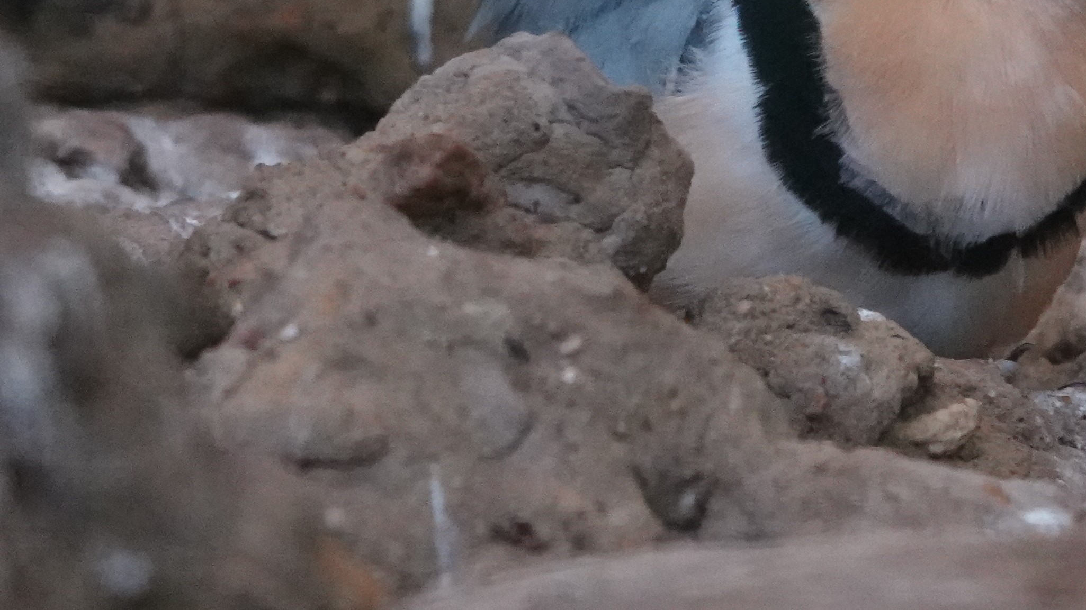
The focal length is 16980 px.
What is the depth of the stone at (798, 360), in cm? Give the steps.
Opposite edges: (716, 289), (887, 430)
Real size: about 2.6 cm
Apparent size = sqrt((887 - 716)^2 + (430 - 289)^2) = 222 px
Depth = focal length * real size / apparent size = 16980 * 2.6 / 222 = 198.9 cm
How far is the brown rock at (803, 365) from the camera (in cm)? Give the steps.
Opposite edges: (724, 285), (897, 417)
Real size: about 2.6 cm
Apparent size = sqrt((897 - 724)^2 + (417 - 285)^2) = 218 px
Depth = focal length * real size / apparent size = 16980 * 2.6 / 218 = 202.5 cm
